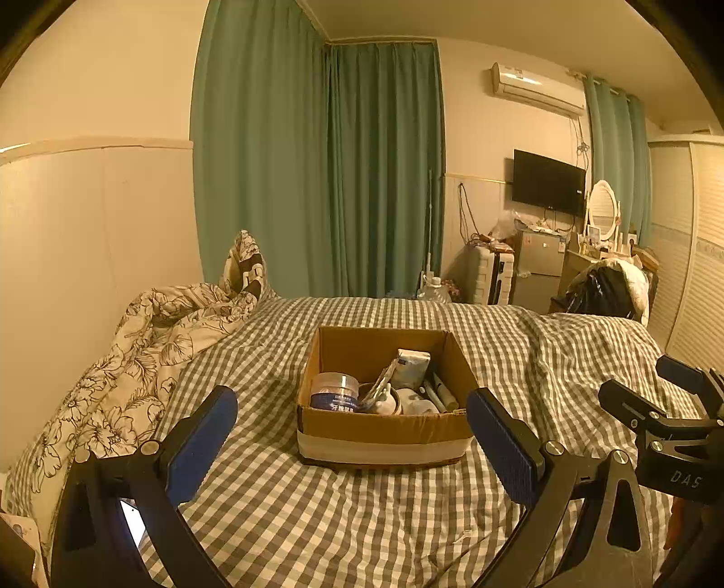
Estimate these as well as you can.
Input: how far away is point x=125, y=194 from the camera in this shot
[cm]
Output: 42.7 cm
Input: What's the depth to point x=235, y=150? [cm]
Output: 89.3 cm
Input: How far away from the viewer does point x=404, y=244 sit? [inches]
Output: 88.8 in
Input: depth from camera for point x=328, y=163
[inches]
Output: 80.3 in
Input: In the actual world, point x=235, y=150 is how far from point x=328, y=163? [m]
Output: 1.305 m
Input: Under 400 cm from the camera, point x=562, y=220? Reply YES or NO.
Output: YES
